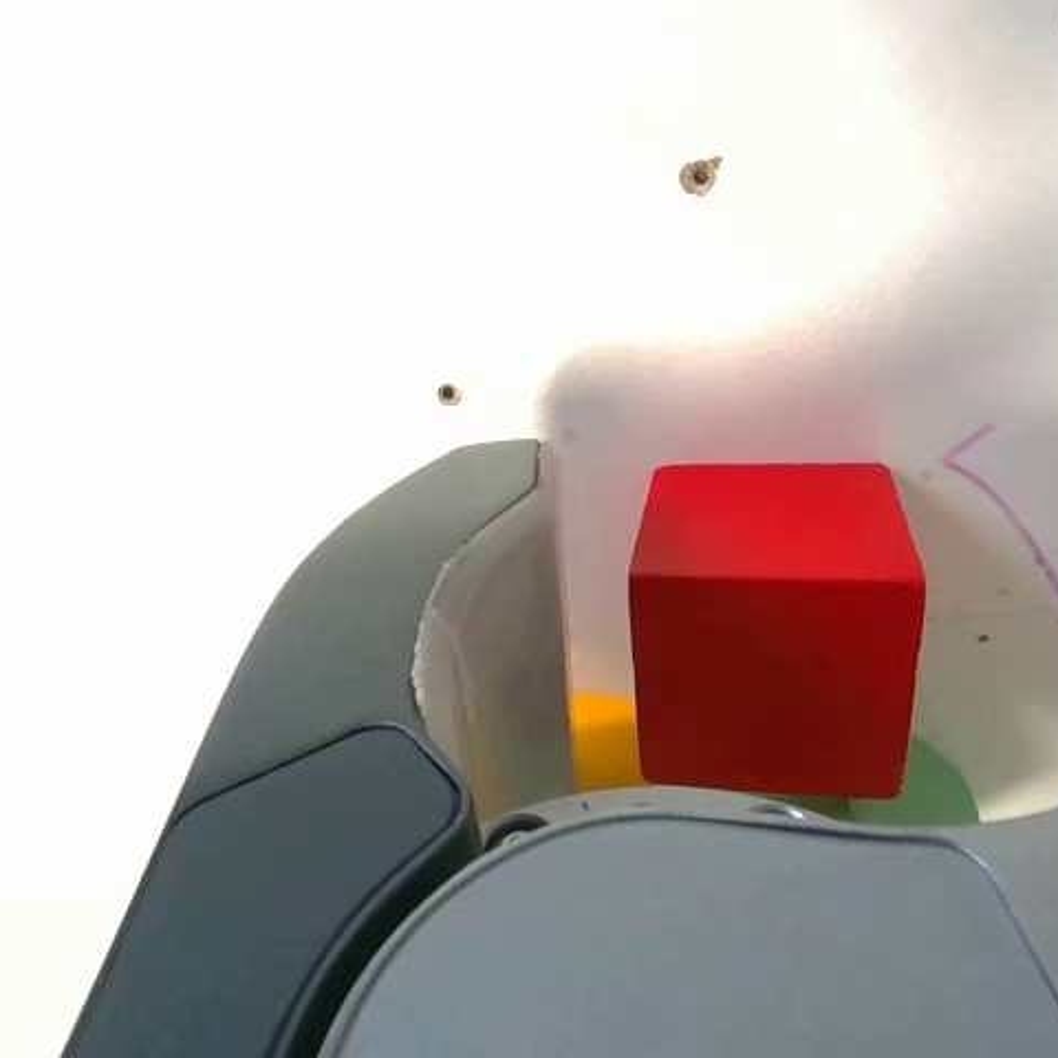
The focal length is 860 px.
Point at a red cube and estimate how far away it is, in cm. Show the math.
Pixel: (776, 662)
Opposite edges: (631, 631), (920, 631)
Size in pixels = 920 − 631 = 289 px
Actual size ≈ 4.0 cm
Depth = focal length × actual size / size in pixels = 860 × 4.0 / 289 = 11.9 cm
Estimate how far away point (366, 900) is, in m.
0.061
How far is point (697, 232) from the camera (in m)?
0.136
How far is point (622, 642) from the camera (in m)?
0.176
